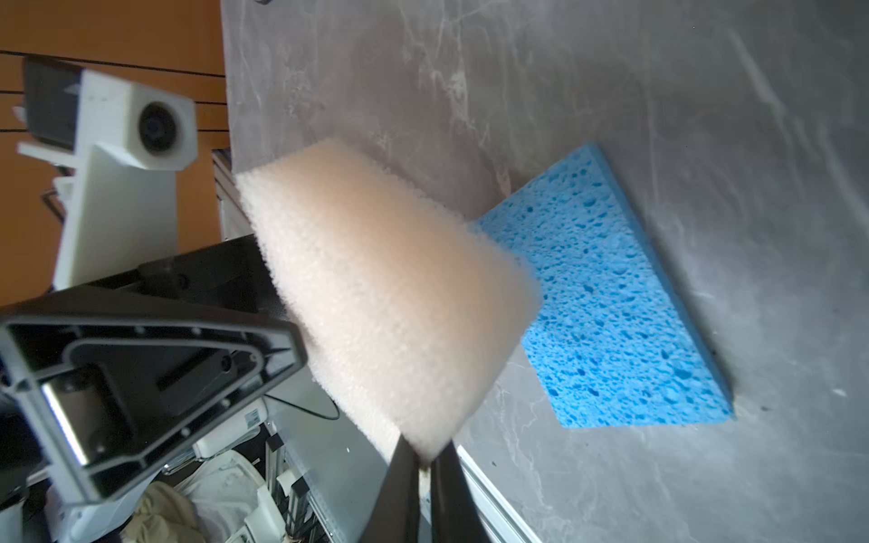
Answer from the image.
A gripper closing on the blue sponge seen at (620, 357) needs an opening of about 0.08 meters.
